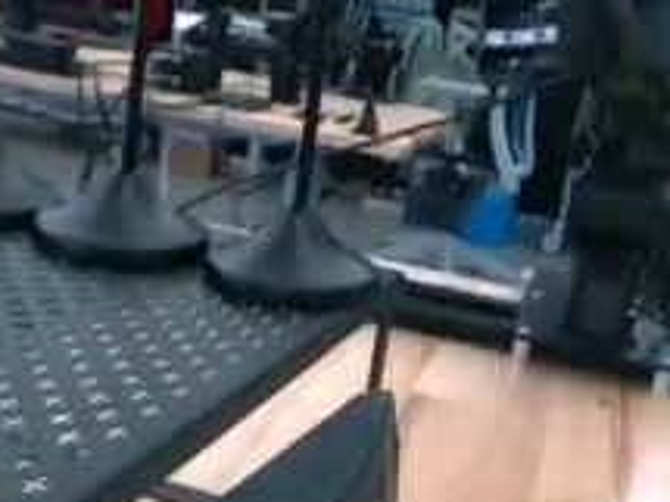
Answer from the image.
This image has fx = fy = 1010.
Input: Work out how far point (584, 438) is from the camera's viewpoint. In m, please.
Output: 0.635 m, roughly.
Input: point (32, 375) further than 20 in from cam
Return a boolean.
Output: false
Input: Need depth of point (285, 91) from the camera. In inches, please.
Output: Depth: 98.7 in.
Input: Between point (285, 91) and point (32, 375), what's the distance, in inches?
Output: Looks like 88.4 in.
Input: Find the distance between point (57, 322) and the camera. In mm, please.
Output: Looks like 344 mm.
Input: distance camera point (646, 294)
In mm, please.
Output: The depth is 767 mm.
